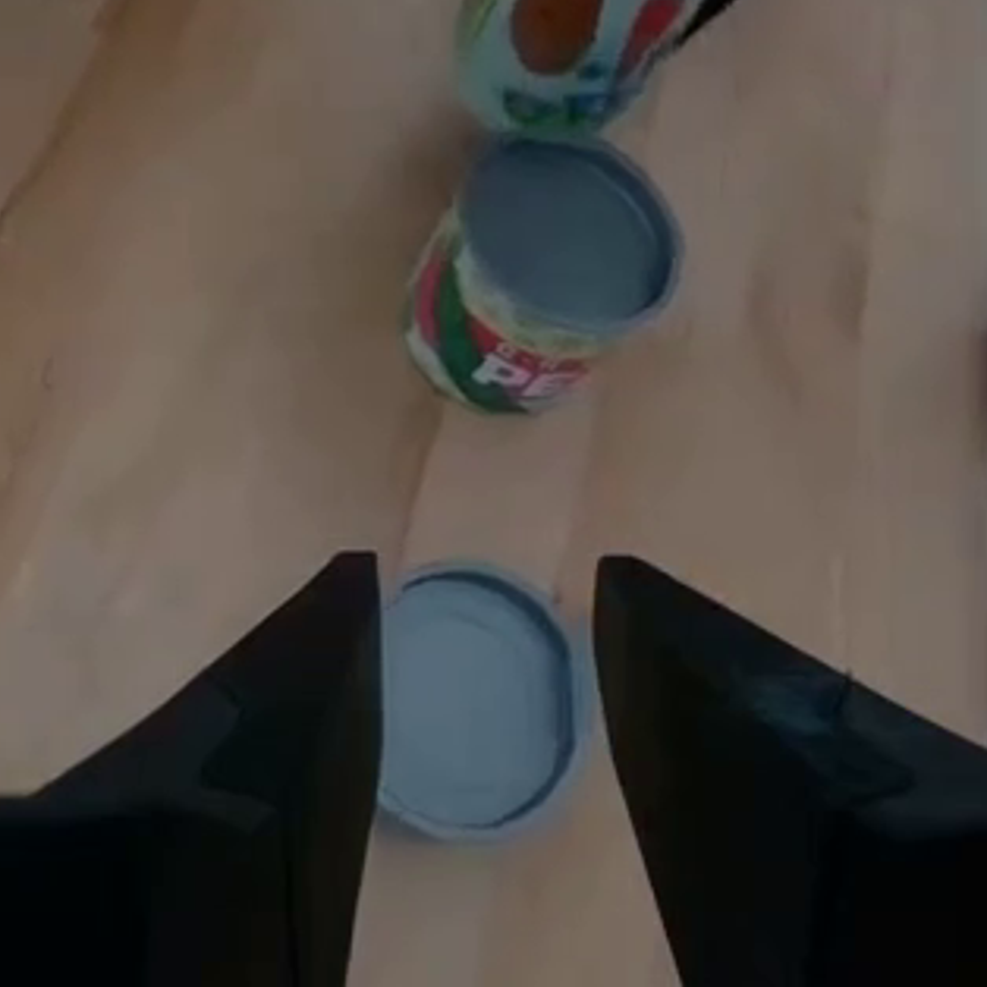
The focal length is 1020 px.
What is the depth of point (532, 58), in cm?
27.8
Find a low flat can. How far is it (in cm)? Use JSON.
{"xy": [476, 689], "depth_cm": 24.6}
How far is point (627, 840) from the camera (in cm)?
27.0
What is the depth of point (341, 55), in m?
0.345
